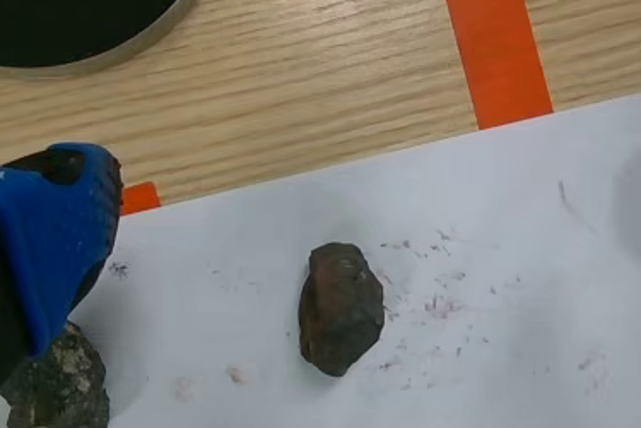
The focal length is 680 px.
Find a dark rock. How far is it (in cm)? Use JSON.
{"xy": [342, 293], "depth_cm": 14.5}
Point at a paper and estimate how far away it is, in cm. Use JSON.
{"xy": [544, 415], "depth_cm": 16.5}
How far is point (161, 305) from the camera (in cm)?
16.0
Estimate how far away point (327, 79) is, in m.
0.167
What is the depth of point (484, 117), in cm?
16.9
